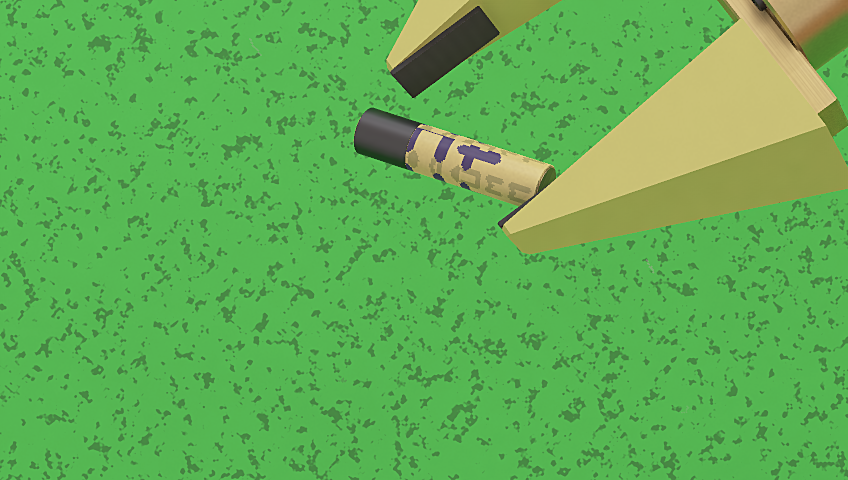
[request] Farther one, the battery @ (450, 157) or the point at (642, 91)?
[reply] The point at (642, 91).
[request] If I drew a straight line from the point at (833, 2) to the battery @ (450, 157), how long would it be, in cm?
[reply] 8.7 centimetres.
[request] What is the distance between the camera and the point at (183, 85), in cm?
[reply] 83.4 centimetres.
